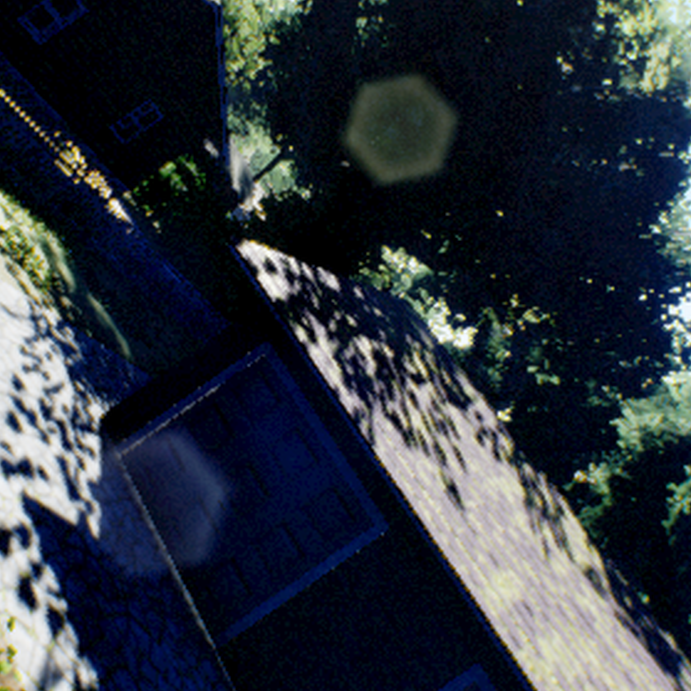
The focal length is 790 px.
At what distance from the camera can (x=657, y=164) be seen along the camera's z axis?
38806mm

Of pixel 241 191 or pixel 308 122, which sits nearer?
pixel 308 122

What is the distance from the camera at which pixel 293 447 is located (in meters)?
12.2

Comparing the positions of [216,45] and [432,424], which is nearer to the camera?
[432,424]

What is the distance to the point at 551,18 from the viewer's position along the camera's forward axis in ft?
114

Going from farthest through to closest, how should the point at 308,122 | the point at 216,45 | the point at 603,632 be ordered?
the point at 308,122 → the point at 216,45 → the point at 603,632

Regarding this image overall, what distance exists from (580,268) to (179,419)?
32123 mm

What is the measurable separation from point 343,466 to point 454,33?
26.6m

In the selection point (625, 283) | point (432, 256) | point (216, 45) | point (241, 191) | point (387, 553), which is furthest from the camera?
point (241, 191)

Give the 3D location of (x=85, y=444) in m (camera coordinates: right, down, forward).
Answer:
(-3.84, 1.43, 11.56)

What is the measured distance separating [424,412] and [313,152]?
80.7ft

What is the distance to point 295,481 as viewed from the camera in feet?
39.4

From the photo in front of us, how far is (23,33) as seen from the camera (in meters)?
19.6

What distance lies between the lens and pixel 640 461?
151 feet

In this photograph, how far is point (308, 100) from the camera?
33465mm

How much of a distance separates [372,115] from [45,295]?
23.2 meters

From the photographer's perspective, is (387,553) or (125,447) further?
(125,447)

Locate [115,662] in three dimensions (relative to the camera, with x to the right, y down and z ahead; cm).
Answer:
(-246, 333, 853)

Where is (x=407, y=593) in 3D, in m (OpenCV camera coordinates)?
(0.82, 3.34, 11.17)

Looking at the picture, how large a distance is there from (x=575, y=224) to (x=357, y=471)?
102 feet

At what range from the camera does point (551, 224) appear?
139 feet

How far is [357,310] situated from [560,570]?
5.39 metres

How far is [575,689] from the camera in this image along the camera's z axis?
10149 mm
